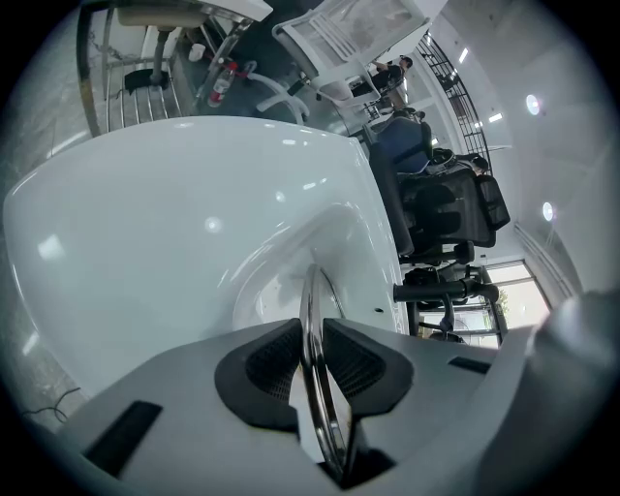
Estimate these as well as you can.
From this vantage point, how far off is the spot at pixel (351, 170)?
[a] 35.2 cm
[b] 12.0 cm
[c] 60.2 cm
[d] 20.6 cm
d

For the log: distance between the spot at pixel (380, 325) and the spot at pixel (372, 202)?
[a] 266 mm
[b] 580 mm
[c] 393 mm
a

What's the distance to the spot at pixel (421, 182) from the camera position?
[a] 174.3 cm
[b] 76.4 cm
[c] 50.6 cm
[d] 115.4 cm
b

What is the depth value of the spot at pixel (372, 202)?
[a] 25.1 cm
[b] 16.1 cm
a

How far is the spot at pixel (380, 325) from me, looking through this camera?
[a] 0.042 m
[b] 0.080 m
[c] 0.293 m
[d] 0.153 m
c

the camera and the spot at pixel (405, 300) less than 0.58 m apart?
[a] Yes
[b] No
a

